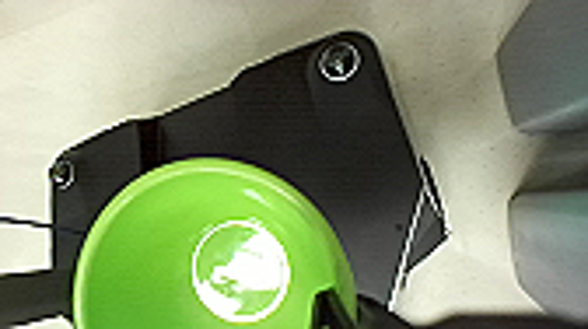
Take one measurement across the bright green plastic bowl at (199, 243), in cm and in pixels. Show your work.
Physical size ≈ 11.7 cm
Endpoints: (85, 243), (337, 243)
Apparent size = 337 - 85 = 252 px
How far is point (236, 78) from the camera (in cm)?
49.1
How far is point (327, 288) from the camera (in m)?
0.140
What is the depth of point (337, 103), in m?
0.423
